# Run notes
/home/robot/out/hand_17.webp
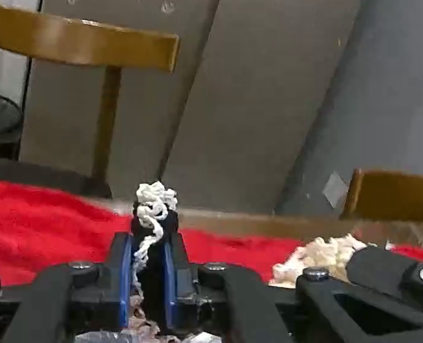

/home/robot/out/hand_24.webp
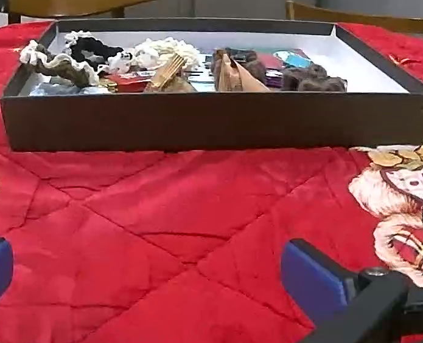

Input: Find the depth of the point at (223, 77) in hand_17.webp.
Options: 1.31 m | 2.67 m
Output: 1.31 m
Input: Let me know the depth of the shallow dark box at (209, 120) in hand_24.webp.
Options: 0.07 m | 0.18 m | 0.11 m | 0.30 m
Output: 0.30 m
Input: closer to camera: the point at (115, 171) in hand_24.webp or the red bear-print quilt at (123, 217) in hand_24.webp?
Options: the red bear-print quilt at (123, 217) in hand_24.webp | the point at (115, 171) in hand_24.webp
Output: the red bear-print quilt at (123, 217) in hand_24.webp
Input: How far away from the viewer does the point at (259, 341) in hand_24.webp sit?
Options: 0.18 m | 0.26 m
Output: 0.18 m
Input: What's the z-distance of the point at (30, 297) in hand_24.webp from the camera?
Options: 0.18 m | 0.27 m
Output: 0.18 m
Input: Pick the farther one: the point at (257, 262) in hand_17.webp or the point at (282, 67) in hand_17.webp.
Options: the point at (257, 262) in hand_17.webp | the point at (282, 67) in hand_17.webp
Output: the point at (282, 67) in hand_17.webp
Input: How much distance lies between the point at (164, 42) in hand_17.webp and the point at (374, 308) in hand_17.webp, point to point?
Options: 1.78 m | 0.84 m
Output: 0.84 m
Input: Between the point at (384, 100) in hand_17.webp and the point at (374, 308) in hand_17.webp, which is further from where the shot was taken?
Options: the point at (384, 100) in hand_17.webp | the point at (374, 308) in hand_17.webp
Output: the point at (384, 100) in hand_17.webp
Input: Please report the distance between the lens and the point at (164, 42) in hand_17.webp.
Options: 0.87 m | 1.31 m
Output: 0.87 m
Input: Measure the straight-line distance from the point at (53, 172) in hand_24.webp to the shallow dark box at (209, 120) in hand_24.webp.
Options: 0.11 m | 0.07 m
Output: 0.11 m
